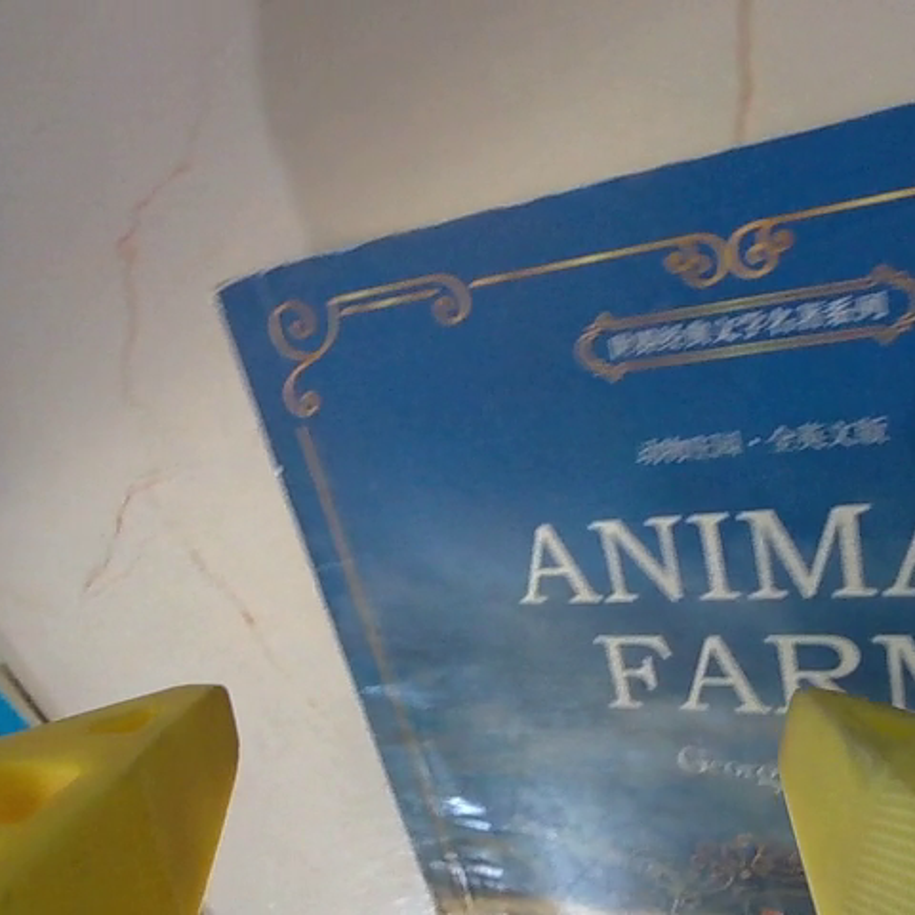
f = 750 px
Compared with the fingertips, the blue cover at (670,447) sits off to the side by 2.2 centimetres right.
Projected onto the approach axis, the distance from the fingertips to the blue cover at (670,447) comes to 2.7 centimetres.
The TCP, moving up or down in the tool frame to center on the blue cover at (670,447), needs to go 2.6 centimetres up.
